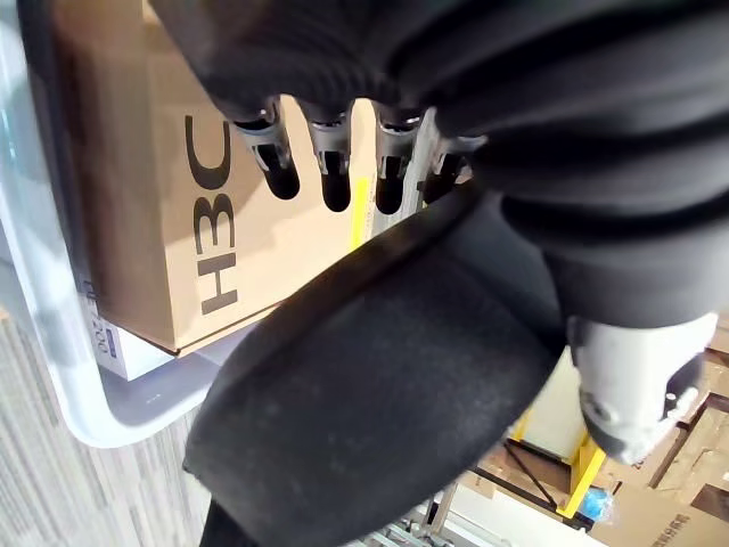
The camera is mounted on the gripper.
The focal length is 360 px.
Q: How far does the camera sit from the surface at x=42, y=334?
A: It's roughly 272 mm from the lens.
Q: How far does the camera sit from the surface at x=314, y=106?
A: It's roughly 103 mm from the lens.
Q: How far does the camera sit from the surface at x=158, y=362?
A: It's roughly 393 mm from the lens.
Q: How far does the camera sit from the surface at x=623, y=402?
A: It's roughly 87 mm from the lens.
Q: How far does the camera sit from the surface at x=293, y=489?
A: It's roughly 107 mm from the lens.
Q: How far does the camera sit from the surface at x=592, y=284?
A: It's roughly 64 mm from the lens.
